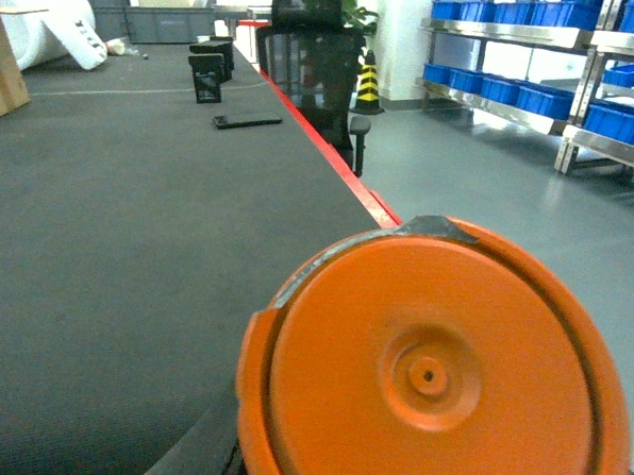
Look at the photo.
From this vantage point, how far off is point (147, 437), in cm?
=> 34.4 centimeters
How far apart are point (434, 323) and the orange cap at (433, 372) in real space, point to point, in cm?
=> 0.8 centimeters
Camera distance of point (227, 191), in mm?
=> 731 millimeters
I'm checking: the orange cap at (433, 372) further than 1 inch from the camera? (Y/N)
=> Y
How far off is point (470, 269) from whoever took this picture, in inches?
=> 2.8 inches
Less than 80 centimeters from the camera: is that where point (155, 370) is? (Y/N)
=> Y
